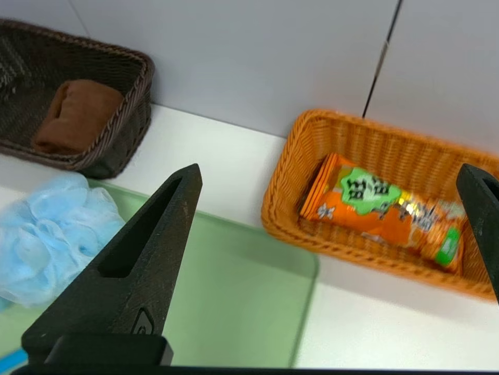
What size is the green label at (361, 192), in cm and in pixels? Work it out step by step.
Physical span ≈ 6.8 cm
Endpoints: (340, 181), (389, 206)
Span in pixels = sqrt((389 - 340)^2 + (206 - 181)^2) = 55 px
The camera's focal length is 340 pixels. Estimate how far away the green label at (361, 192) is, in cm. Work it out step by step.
Depth = focal length * physical span / span in pixels = 340 * 6.8 / 55 = 42.0 cm
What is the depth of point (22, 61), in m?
0.527
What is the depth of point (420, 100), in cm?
40.6
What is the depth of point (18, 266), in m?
0.324
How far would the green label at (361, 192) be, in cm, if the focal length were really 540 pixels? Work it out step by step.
Depth = focal length * physical span / span in pixels = 540 * 6.8 / 55 = 66.8 cm
